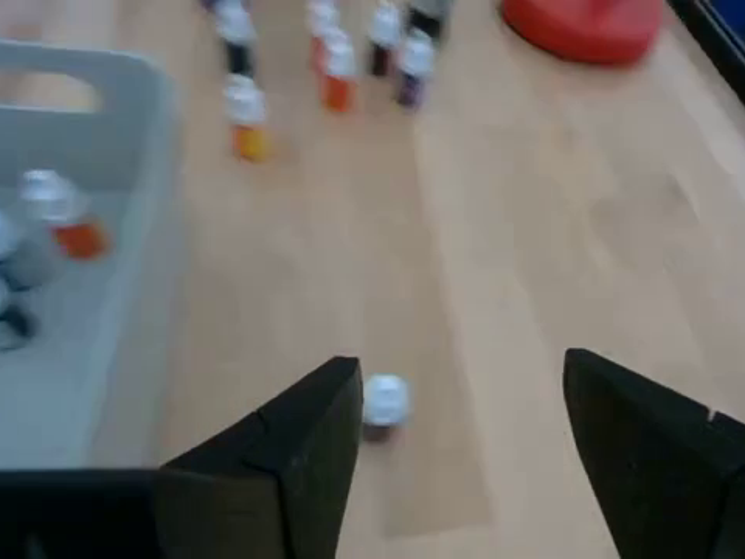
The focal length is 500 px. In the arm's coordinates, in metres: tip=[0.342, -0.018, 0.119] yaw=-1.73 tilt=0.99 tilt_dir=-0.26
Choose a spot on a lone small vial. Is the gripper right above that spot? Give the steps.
Lone small vial: at (381, 402)
Spot straight below the gripper: (398, 496)
Error right in the image ≈ -0.012 m
Error up in the image ≈ 0.024 m
Image right, in the arm's axes = (cos(yaw), sin(yaw)) = (cos(-1.73), sin(-1.73)) = (-0.159, -0.987)
Image up, in the arm's axes = (-sin(yaw), cos(yaw)) = (0.987, -0.159)
Move = error right × image right + error up × image up = -0.012 × (-0.159, -0.987) + 0.024 × (0.987, -0.159) = (0.026, 0.008) m
Target = tip + move = (0.342, -0.018) + (0.026, 0.008) = (0.368, -0.010) m
Distance to move = √(0.026² + 0.008²) = 0.027 m
Lined up (within 0.02 m)? 0.027 ≥ 0.02, so no
